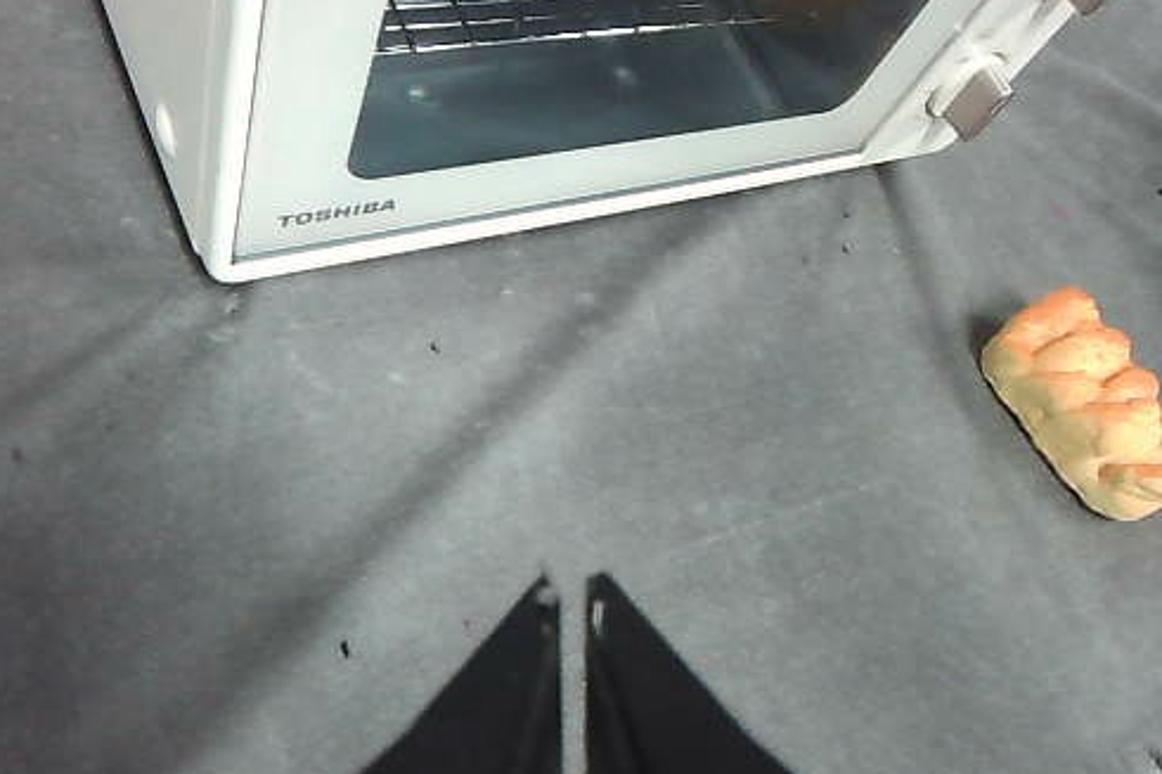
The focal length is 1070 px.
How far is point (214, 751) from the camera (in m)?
0.315
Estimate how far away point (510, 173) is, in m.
0.389
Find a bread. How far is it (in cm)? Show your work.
Position in the image: (1127, 450)
Edges: (1044, 454), (1150, 370)
Apparent size = √((1150 − 1044)² + (454 − 370)²) = 135 px
Physical size ≈ 5.6 cm
Depth = focal length × physical size ÷ apparent size = 1070 × 5.6 ÷ 135 = 44.4 cm
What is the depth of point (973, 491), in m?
0.467
